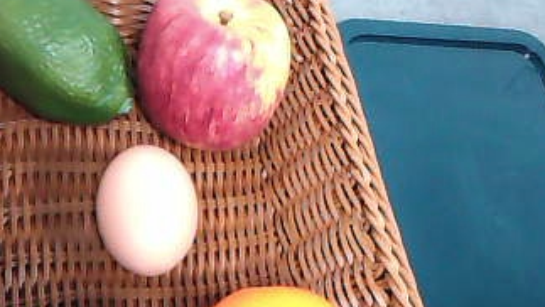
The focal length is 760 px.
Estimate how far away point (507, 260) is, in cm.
42.6
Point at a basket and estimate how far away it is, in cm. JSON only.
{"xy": [4, 270], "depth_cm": 32.6}
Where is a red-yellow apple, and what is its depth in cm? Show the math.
Position in the image: (213, 56)
Endpoints: (140, 42), (282, 90)
Size in pixels = √((282 − 140)² + (90 − 42)²) = 150 px
Actual size ≈ 6.7 cm
Distance = focal length × actual size / size in pixels = 760 × 6.7 / 150 = 33.9 cm
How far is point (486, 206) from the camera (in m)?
0.440
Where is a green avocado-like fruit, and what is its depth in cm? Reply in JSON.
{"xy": [37, 39], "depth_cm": 32.4}
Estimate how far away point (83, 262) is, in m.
0.338
